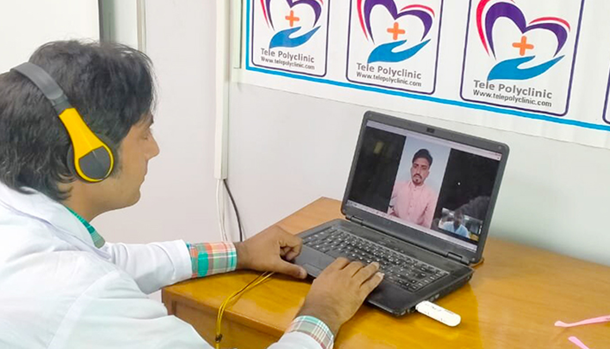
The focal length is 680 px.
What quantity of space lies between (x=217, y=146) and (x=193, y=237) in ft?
1.00

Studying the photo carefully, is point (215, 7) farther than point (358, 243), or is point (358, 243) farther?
point (215, 7)

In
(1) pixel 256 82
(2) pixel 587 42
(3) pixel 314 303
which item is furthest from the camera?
(1) pixel 256 82

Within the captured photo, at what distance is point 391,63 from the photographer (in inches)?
57.5

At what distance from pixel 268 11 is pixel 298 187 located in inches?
16.9

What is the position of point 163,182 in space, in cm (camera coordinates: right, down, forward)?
(-40, 2, 192)

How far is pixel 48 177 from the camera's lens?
2.96 feet

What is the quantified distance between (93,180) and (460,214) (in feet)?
2.11

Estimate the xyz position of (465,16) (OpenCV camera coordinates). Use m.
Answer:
(0.32, -0.31, 1.35)

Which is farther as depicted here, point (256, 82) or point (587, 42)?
point (256, 82)

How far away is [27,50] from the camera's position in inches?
78.8

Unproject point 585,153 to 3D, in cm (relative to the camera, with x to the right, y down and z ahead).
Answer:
(54, -4, 130)

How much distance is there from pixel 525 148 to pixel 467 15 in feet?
0.95

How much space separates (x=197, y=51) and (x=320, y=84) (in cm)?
37

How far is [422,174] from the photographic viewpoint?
127 cm

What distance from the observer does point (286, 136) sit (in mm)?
1653

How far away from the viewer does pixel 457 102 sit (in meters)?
1.40

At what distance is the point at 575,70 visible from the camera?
1269 millimetres

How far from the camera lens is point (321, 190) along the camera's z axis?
1.64 m

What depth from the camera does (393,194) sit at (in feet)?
4.29

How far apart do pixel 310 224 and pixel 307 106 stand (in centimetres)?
33

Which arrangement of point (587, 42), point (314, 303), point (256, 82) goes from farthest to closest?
point (256, 82), point (587, 42), point (314, 303)

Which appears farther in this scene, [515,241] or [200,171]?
[200,171]
